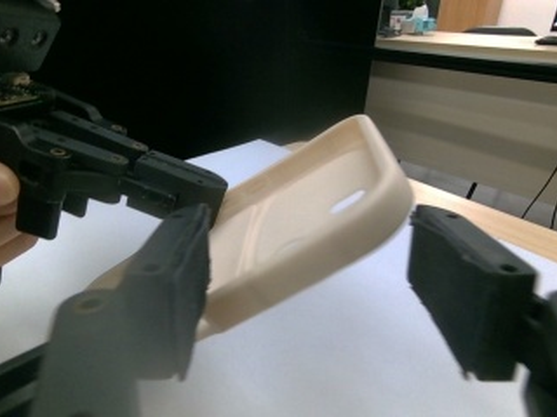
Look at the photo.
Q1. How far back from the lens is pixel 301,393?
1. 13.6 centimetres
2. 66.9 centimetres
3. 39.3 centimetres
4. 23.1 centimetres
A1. 4

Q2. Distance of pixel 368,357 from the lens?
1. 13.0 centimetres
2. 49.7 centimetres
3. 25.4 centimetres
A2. 3

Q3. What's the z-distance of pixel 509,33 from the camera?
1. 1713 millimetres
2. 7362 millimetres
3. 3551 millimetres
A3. 1

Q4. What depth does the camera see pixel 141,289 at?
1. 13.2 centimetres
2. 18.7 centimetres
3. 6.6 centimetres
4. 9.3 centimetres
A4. 3

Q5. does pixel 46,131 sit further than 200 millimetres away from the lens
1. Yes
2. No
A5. 2

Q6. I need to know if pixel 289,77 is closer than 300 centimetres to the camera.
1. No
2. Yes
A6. 2

